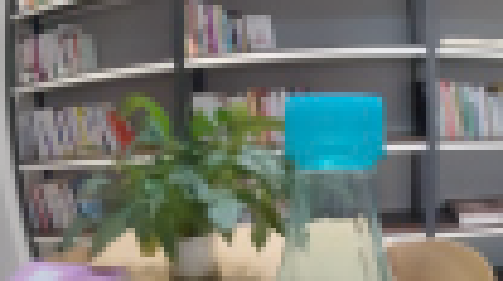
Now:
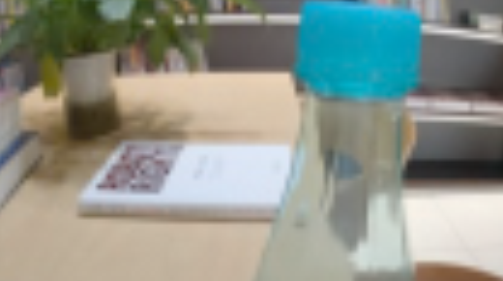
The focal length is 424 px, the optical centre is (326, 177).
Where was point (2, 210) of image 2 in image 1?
out of view
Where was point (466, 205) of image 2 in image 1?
out of view
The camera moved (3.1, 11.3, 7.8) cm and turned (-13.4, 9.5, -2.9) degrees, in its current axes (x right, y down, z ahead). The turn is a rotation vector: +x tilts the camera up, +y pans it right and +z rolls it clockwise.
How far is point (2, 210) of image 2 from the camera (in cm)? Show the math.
Same point in image 1: out of view, so can't triangulate
Depth by eye ≈ 39.4 cm
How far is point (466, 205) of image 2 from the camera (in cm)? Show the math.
Same point in image 1: out of view, so can't triangulate
Depth by eye ≈ 203.3 cm
